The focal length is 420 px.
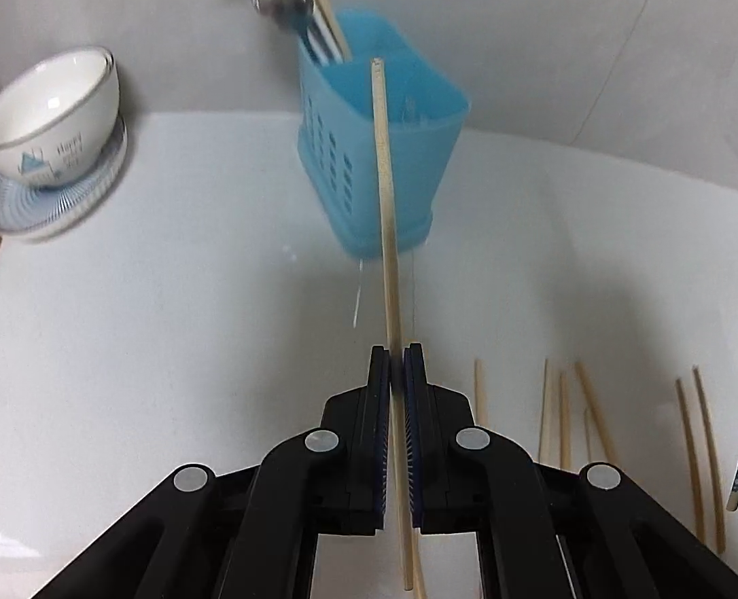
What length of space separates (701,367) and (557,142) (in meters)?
0.28

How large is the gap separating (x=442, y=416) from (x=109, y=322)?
284 mm

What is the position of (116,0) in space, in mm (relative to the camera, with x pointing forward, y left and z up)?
(258, 239, 263)

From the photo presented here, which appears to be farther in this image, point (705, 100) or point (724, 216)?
point (724, 216)

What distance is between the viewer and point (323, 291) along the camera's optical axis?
1.000 feet

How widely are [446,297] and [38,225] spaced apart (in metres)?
0.36

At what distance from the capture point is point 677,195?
16.29 inches

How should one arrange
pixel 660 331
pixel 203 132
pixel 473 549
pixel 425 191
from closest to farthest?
1. pixel 473 549
2. pixel 425 191
3. pixel 660 331
4. pixel 203 132

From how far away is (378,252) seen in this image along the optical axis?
316mm

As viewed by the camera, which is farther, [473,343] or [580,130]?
[580,130]

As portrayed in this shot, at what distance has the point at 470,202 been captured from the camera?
0.36m

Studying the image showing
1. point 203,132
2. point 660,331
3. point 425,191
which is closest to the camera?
point 425,191

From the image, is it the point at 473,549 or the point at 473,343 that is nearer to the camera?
the point at 473,549

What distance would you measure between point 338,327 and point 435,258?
0.10m

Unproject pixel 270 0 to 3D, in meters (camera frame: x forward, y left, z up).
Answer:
(0.221, 0.069, 0.195)

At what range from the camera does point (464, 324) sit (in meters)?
0.30

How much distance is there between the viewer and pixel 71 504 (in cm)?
20.6

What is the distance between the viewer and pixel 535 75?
13.26 inches

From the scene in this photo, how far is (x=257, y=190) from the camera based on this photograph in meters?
0.35

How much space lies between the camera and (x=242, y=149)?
0.37 metres

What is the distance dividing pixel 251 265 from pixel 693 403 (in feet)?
1.29

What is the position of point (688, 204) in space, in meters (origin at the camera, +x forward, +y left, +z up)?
(0.411, -0.404, 0.113)

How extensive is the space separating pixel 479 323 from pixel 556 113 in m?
0.25
